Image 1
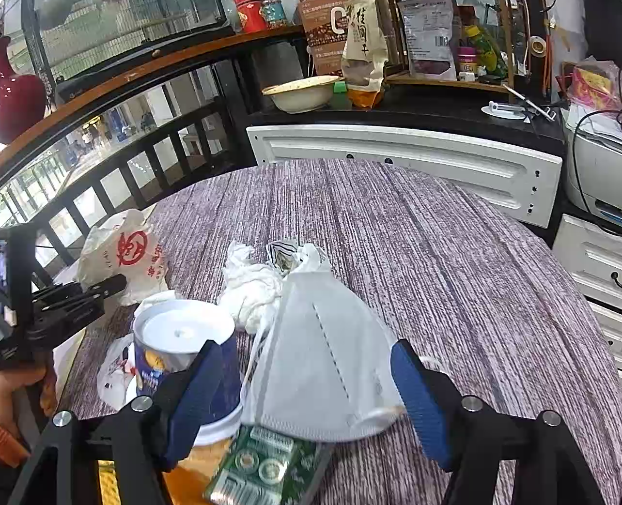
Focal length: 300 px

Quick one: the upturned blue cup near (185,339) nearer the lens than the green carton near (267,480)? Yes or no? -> No
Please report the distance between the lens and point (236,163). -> Depth: 55.8 inches.
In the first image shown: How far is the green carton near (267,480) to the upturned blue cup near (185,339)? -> Approximately 3.4 inches.
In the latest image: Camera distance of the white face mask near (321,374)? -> Approximately 5.1 inches.
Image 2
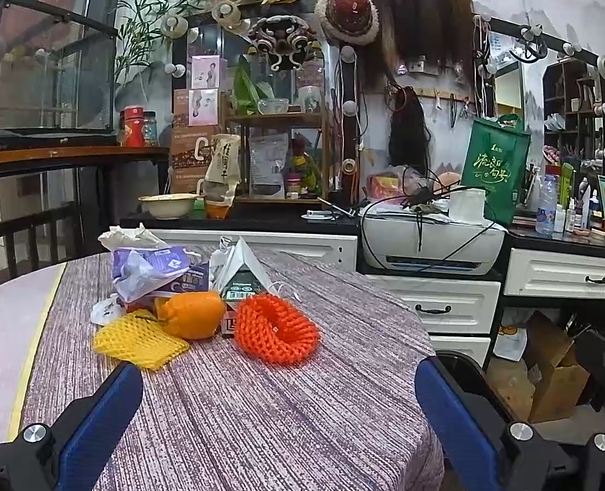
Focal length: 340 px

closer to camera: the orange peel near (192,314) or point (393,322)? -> The orange peel near (192,314), I think.
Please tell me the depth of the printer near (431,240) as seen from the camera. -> That's 33.5 inches.
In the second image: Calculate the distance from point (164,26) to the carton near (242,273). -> approx 52.0 inches
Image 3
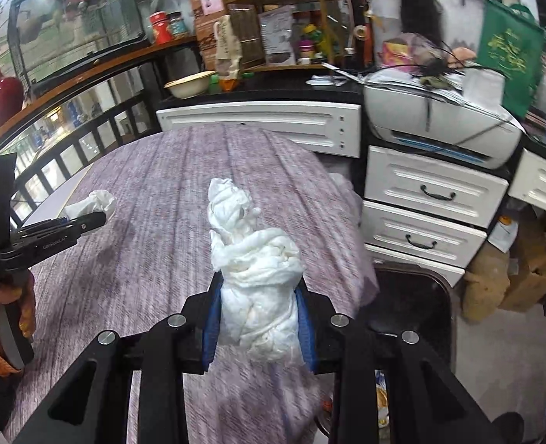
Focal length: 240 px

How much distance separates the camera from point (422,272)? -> About 14.1 inches from the camera.
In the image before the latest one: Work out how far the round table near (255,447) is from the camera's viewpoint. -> About 8.5 inches.
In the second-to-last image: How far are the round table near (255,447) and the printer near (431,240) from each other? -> approx 29.7 inches
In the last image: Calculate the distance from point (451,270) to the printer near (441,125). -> Straight line: 20.4 inches.
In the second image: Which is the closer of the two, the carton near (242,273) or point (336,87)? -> The carton near (242,273), it seems.
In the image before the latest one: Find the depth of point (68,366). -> It's roughly 11.2 inches from the lens.
